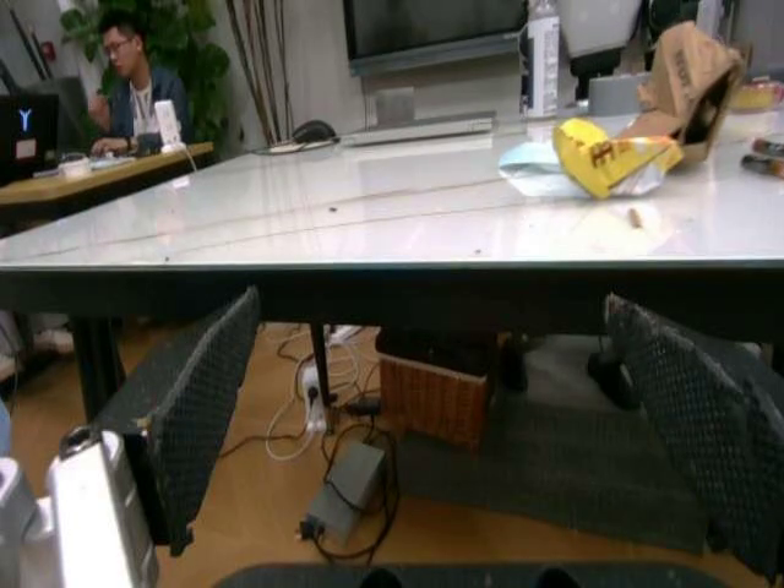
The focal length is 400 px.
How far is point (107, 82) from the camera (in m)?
2.423
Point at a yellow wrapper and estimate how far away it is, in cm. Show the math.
Location: (608, 165)
Endpoints: (557, 151), (665, 174)
Size in the image = sqrt((665 - 557)**2 + (174 - 151)**2) = 110 px
Real size ~ 8.6 cm
Depth = focal length * real size / size in the image = 400 * 8.6 / 110 = 31.3 cm
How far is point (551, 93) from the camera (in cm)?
75.0
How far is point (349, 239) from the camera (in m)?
0.342
